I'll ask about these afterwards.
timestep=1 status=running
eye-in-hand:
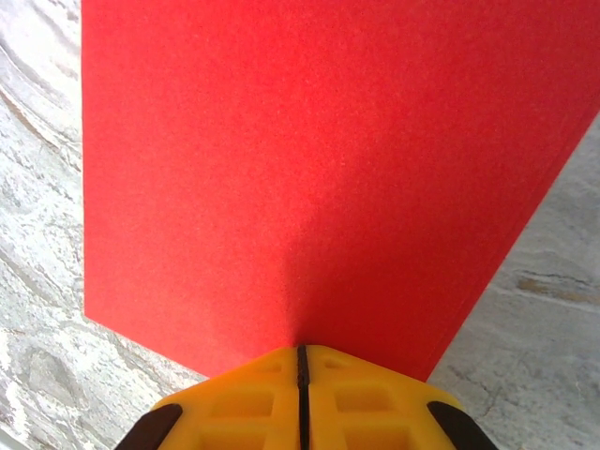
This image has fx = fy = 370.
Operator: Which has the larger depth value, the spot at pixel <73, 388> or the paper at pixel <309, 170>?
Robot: the spot at pixel <73, 388>
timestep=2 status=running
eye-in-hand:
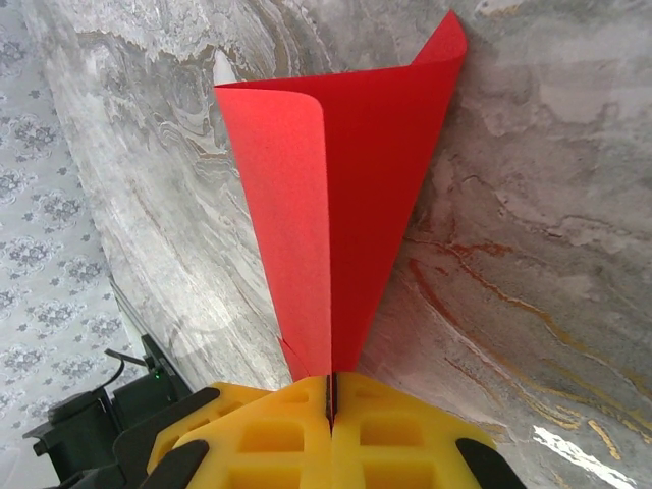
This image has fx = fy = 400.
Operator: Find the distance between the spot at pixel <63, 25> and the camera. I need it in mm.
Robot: around 342 millimetres
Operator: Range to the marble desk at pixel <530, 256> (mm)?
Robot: around 82 millimetres
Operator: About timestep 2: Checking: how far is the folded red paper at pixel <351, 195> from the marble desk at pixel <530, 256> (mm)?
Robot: around 40 millimetres
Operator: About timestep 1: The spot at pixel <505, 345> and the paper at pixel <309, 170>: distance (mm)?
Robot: around 53 millimetres
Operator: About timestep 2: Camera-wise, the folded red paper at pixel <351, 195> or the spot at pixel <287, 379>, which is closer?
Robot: the folded red paper at pixel <351, 195>
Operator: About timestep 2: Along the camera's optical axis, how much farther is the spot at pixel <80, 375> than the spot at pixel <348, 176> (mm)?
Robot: around 640 millimetres
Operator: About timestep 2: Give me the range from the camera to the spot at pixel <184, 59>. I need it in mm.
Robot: around 178 millimetres
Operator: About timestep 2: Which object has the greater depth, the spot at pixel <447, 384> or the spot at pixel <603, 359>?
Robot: the spot at pixel <447, 384>
